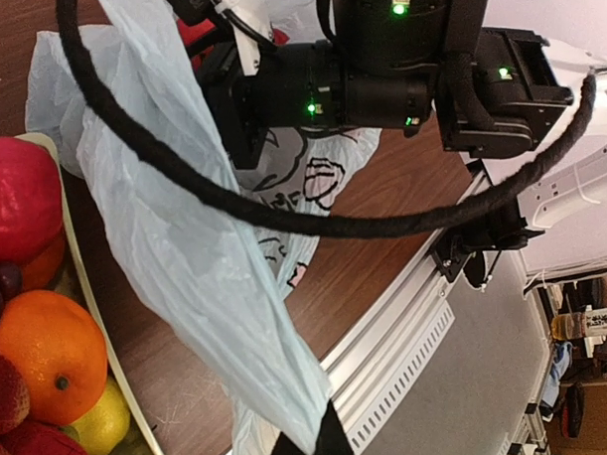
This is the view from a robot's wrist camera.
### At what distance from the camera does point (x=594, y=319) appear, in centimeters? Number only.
63

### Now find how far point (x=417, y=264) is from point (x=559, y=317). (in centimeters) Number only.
68

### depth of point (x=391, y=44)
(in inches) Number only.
5

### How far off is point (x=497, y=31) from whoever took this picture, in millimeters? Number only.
164

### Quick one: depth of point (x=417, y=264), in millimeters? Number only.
451

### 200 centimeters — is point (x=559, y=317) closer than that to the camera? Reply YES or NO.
YES.

